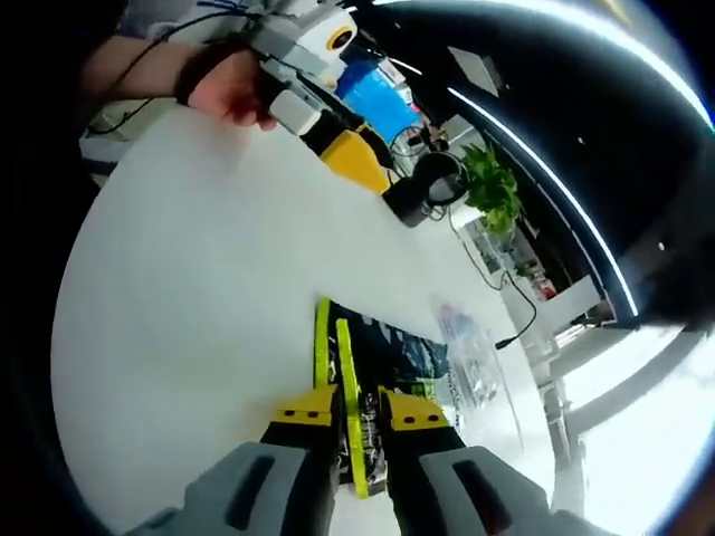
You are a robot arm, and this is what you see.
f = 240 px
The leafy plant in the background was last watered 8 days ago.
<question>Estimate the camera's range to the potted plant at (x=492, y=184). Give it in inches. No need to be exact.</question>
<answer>around 27 inches</answer>
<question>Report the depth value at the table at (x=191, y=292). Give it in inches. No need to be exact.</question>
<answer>around 4 inches</answer>
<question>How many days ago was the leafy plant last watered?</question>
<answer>8 days ago</answer>
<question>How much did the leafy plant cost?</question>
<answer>The photo can't tell us what the plant cost.</answer>
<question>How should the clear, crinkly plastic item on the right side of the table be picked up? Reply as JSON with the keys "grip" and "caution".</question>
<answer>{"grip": "pinch it lightly by an edge", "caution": "avoid squeezing or tearing the thin plastic"}</answer>
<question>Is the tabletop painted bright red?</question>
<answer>No, the tabletop is white.</answer>
